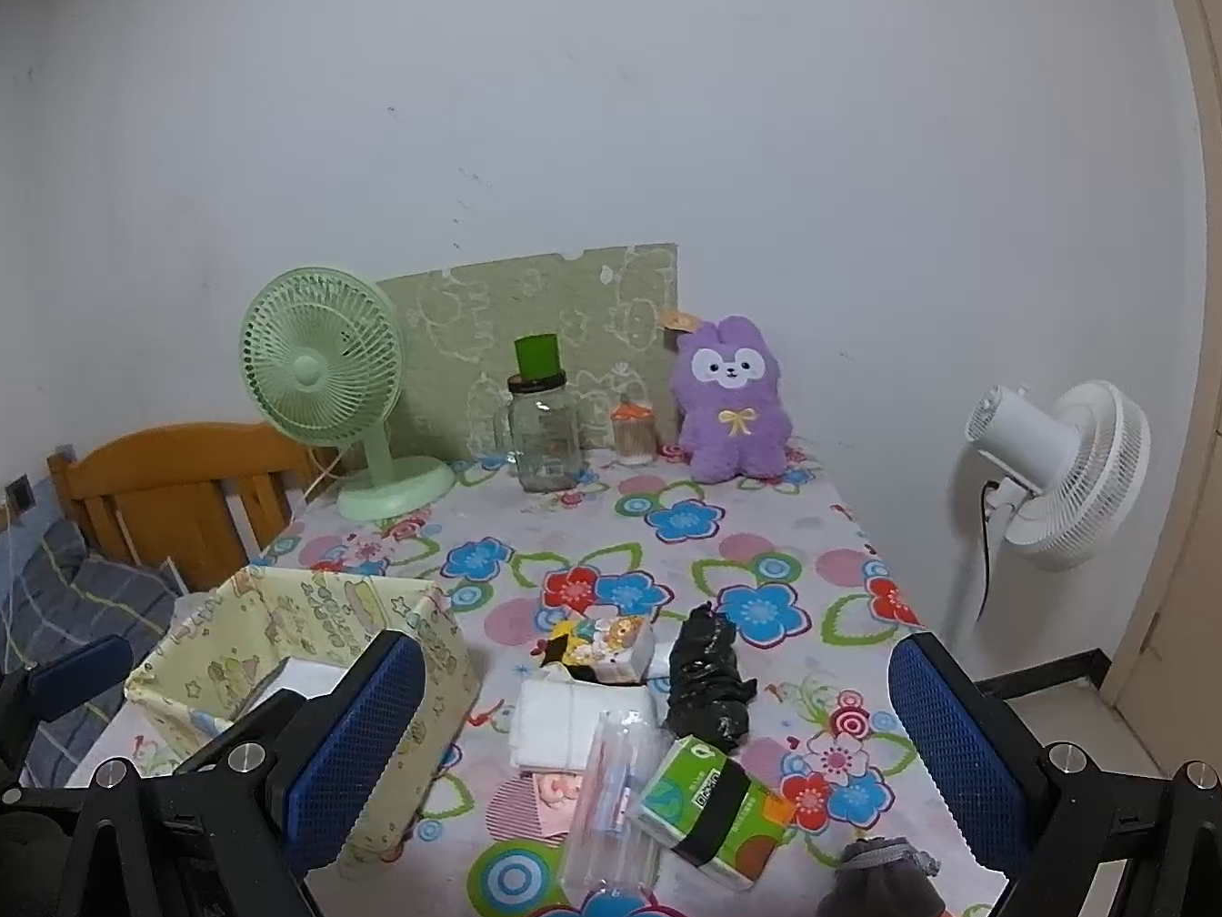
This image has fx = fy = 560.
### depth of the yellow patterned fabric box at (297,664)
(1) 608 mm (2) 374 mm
(2)

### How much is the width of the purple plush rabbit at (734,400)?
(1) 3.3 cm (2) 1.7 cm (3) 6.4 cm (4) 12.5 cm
(4)

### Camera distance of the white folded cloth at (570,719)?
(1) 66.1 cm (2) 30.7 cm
(2)

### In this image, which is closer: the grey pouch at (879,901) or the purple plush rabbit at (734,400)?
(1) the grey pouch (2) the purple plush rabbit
(1)

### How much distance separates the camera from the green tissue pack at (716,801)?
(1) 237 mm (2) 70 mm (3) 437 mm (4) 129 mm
(1)

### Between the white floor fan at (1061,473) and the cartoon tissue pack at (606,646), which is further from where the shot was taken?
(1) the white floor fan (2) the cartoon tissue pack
(1)

